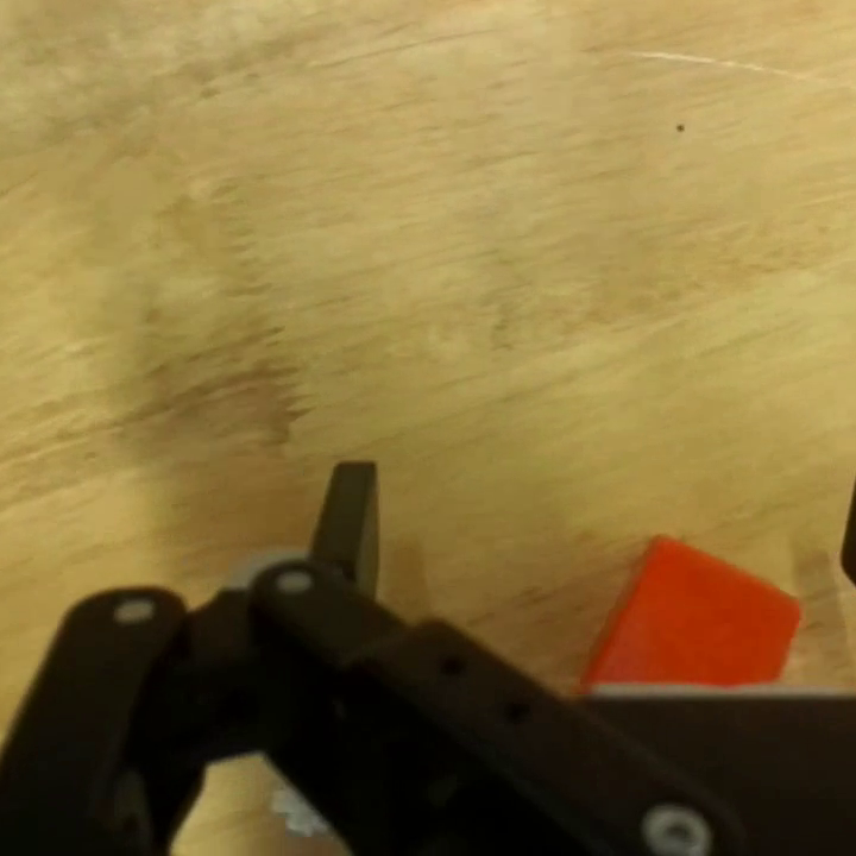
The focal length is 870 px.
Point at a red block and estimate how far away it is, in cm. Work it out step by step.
Location: (702, 625)
Endpoints: (616, 609), (777, 678)
Size in the image = √((777 - 616)² + (678 - 609)²) = 175 px
Physical size ≈ 3.5 cm
Distance = focal length · physical size / size in the image = 870 · 3.5 / 175 = 17.4 cm
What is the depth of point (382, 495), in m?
0.196
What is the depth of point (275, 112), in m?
0.191
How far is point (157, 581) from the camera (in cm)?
19.4
